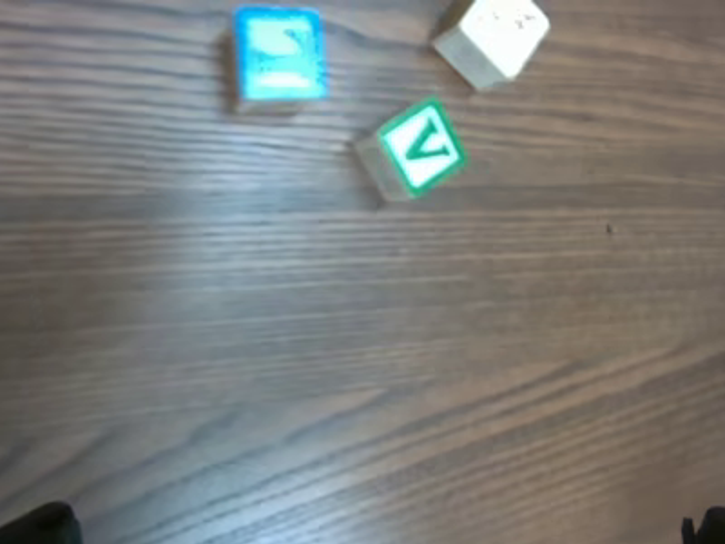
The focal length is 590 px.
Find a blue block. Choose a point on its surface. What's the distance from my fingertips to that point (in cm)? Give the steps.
Where the fingertips would meet: at (372, 536), depth ~ 9.5 cm
Blue block: at (281, 66), depth ~ 20.6 cm
Ahead = object depth - fingertip depth = 20.6 - 9.5 = 11.1 cm
Right of the fingertips ~ -3.3 cm
Down from the fingertips ~ -12.6 cm
Total distance = sqrt(ahead**2 + right**2 + down**2) = sqrt(11.1**2 + (-3.3)**2 + (-12.6)**2) = 17.1 cm
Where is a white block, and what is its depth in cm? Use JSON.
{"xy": [488, 44], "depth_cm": 23.3}
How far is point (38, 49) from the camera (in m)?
0.21
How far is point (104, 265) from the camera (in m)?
0.23
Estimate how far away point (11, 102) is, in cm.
20.6
